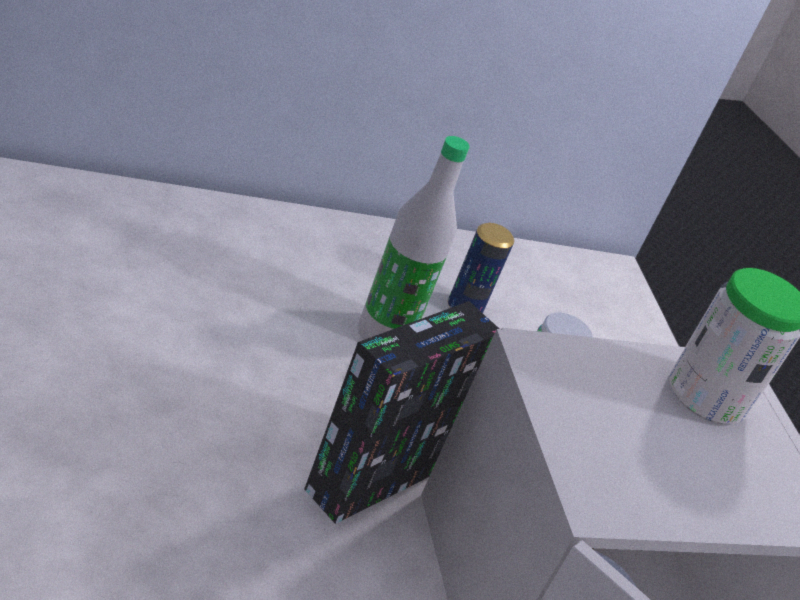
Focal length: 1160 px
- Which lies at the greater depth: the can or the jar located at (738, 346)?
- The can.
